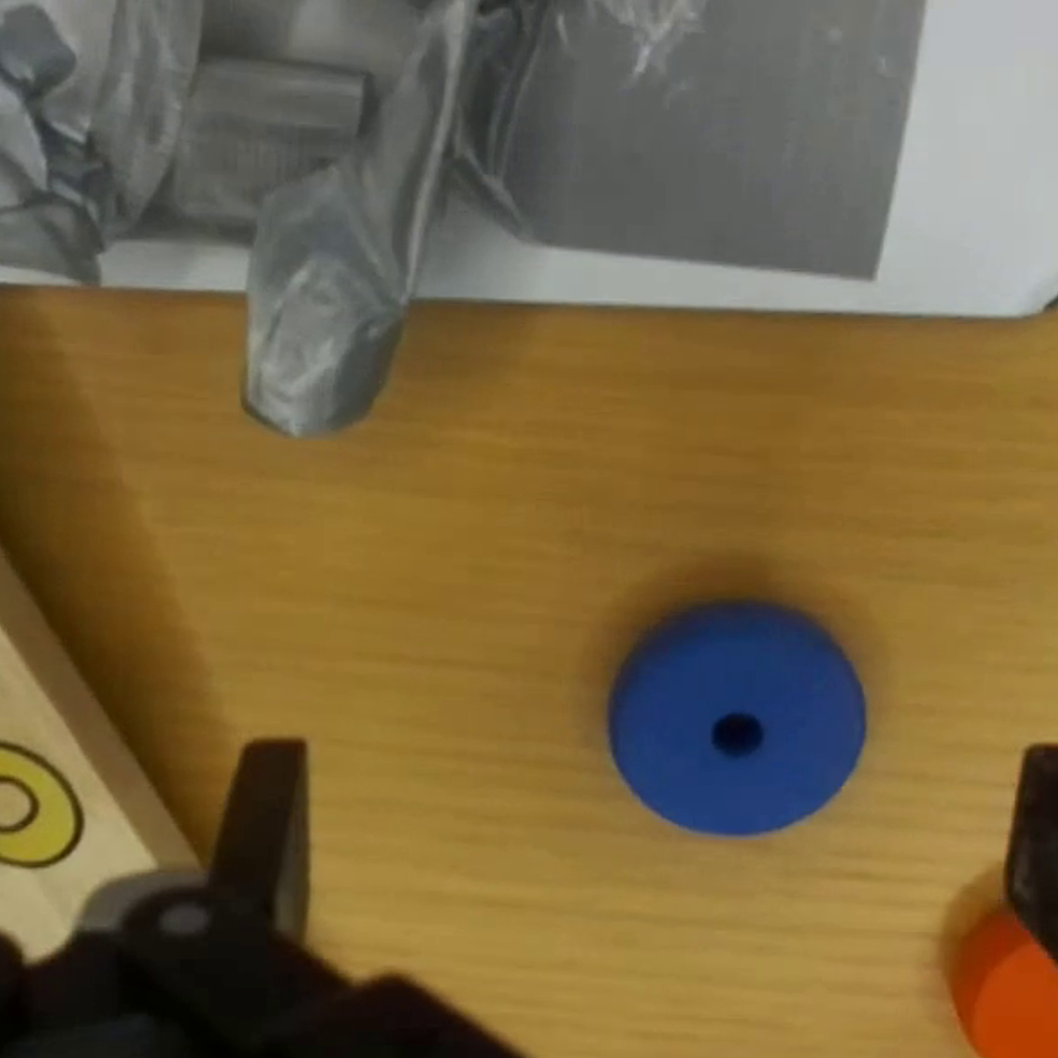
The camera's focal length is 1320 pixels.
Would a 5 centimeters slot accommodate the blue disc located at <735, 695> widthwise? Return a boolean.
True
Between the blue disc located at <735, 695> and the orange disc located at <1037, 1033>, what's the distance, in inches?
About 3.0 inches.
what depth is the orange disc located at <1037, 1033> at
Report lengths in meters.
About 0.208 meters.
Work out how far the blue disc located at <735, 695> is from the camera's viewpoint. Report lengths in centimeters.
About 19.1 centimeters.
